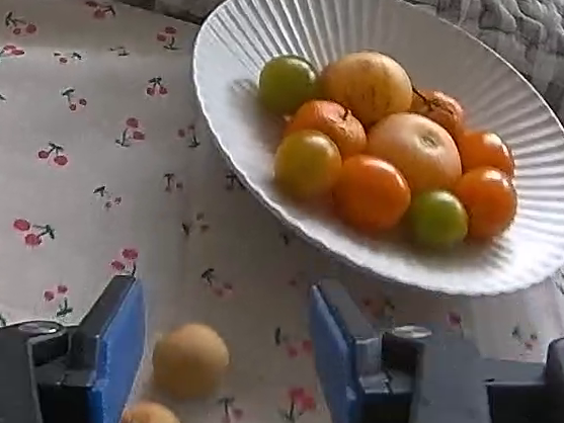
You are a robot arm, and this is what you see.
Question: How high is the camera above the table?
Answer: The camera is at 10.0 inches.

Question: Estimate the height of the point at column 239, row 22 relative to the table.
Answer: Its height is 1.4 inches.

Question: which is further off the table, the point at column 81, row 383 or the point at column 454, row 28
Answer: It's the point at column 81, row 383.

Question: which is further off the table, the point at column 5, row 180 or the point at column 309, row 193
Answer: The point at column 309, row 193 is higher.

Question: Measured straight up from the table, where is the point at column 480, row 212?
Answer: It's 1.7 inches up.

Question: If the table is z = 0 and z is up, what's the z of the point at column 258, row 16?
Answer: It's 1.4 inches up.

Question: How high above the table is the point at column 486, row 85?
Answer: Its height is 1.4 inches.

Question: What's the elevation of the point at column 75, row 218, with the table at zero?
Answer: It's 0.0 inches up.

